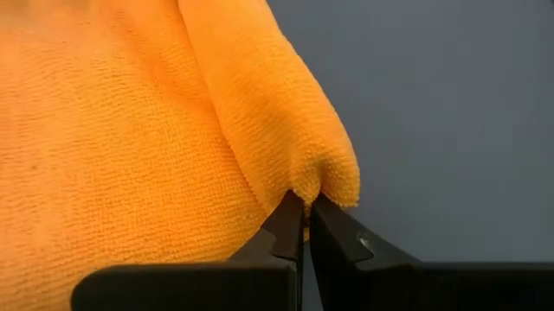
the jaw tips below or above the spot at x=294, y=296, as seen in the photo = above
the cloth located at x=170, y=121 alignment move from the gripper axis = 5.9 cm left, 2.8 cm up
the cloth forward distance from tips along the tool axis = 2.6 cm
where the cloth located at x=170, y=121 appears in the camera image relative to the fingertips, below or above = above
